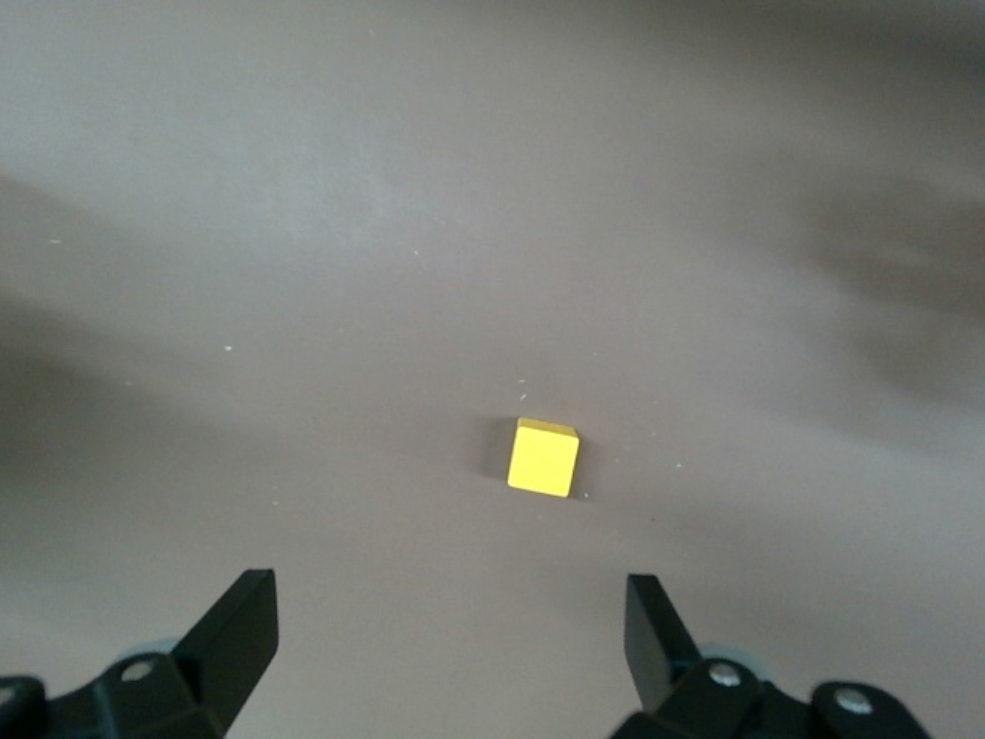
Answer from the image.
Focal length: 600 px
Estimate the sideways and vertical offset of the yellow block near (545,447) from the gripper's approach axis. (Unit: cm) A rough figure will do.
Right: 5 centimetres, down: 4 centimetres
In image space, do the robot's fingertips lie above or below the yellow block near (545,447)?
Below
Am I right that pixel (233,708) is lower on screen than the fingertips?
Yes
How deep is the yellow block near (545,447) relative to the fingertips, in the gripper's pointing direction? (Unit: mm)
319 millimetres
